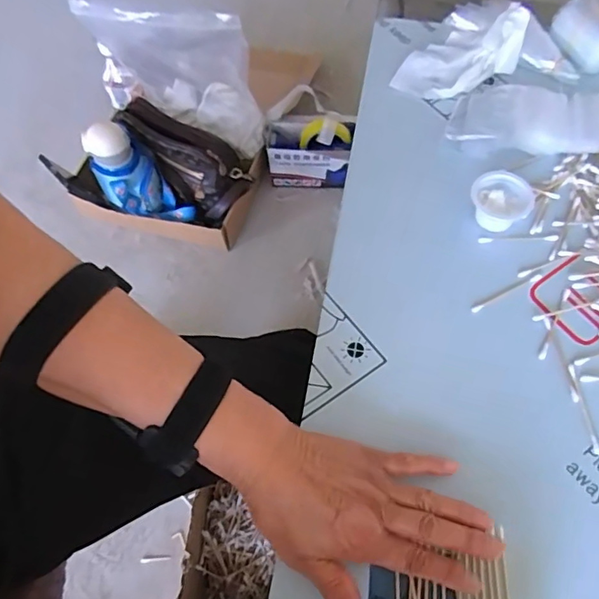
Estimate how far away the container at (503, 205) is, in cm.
45.2
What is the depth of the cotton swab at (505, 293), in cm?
43.2
